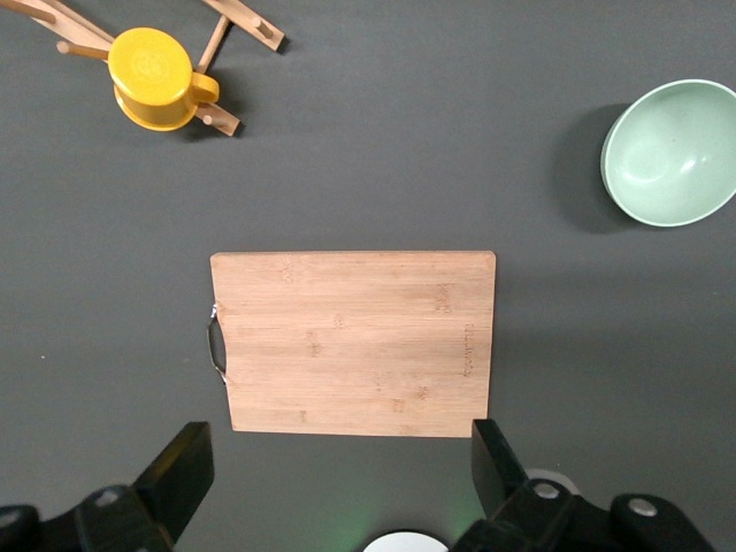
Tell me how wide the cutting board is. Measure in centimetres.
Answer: 32.4
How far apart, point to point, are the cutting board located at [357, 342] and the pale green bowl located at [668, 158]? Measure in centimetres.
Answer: 39.1
